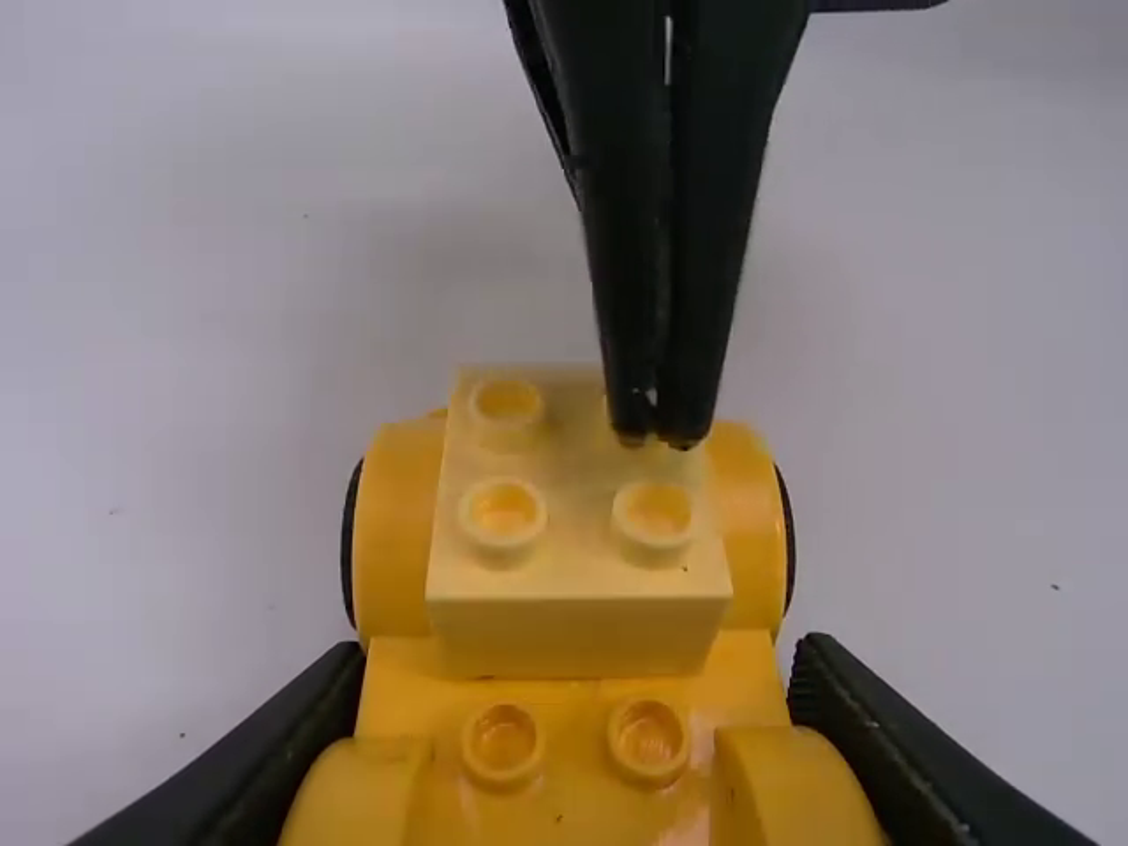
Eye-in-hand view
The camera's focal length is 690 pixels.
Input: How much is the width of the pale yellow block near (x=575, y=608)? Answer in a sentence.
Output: The real-world width of the pale yellow block near (x=575, y=608) is close to 30 mm.
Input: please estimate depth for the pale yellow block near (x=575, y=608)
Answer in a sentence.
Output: Looking through the camera, the pale yellow block near (x=575, y=608) is about 69 mm away.
